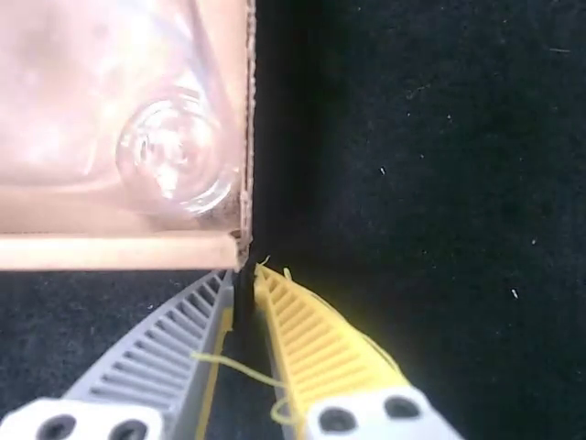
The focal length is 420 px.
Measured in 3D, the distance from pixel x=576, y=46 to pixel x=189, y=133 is 13.7 centimetres.
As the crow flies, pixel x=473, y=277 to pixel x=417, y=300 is 2.0 centimetres.
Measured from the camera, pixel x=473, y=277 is 13.9 centimetres away.
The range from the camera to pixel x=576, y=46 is 14.5 centimetres.
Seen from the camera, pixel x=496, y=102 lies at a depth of 14.3 centimetres.
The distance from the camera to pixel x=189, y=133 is 13.5 centimetres.
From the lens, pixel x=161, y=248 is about 10.4 centimetres away.
